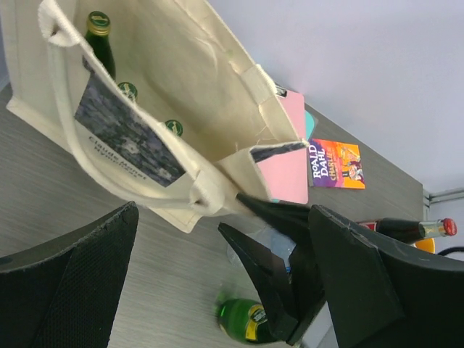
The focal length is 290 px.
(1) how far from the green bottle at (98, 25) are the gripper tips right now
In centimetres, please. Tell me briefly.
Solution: 34.0 cm in a straight line.
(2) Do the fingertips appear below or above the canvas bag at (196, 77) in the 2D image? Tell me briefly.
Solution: In the 2D image, the fingertips are below the canvas bag at (196, 77).
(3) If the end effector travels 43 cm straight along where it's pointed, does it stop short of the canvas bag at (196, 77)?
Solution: No.
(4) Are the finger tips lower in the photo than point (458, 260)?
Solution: No.
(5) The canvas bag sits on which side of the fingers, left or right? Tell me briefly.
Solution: Left, no doubt.
